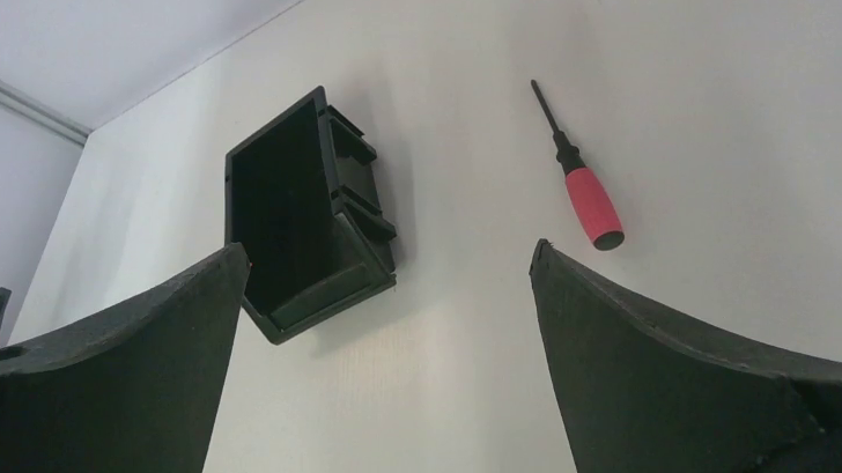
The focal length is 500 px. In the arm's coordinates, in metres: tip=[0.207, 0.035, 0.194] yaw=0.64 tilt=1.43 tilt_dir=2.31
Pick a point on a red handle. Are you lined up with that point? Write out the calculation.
Red handle: pixel (589, 197)
Spot straight below the gripper: (570, 358)
Offset right in the image ≈ 0.031 m
Offset up in the image ≈ 0.088 m
Image right, in the arm's axes = (cos(yaw), sin(yaw)) = (cos(0.64), sin(0.64)) = (0.802, 0.597)
Image up, in the arm's axes = (-sin(yaw), cos(yaw)) = (-0.597, 0.802)
Move = offset right × image right + offset up × image up = 0.031 × (0.802, 0.597) + 0.088 × (-0.597, 0.802) = (-0.028, 0.089) m
Goal = tip + move = (0.207, 0.035) + (-0.028, 0.089) = (0.179, 0.124) m
Length of the move = √((-0.028)² + 0.089²) = 0.093 m
Lined up (within 0.02 m)? 0.093 ≥ 0.02, so no
